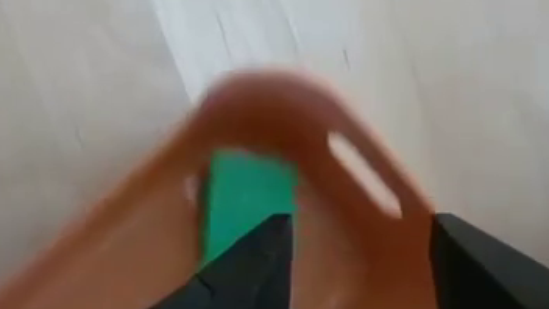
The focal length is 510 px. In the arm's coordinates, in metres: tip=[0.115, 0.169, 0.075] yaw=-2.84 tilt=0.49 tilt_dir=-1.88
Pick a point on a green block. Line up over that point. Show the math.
Green block: at (245, 205)
Spot straight below the gripper: (278, 201)
Offset right in the picture ≈ -0.012 m
Offset up in the picture ≈ -0.001 m
Picture right, in the arm's axes = (cos(yaw), sin(yaw)) = (cos(-2.84), sin(-2.84)) = (-0.955, -0.297)
Picture up, in the arm's axes = (-sin(yaw), cos(yaw)) = (0.297, -0.955)
Move = offset right * picture right + offset up * picture up = -0.012 * (-0.955, -0.297) + (-0.001) * (0.297, -0.955) = (0.011, 0.005) m
New position = tip + move = (0.115, 0.169) + (0.011, 0.005) = (0.126, 0.174) m
Length of the move = sqrt(0.011^2 + 0.005^2) = 0.012 m
Lined up to begin with (within 0.02 m)? 0.012 < 0.02, so yes
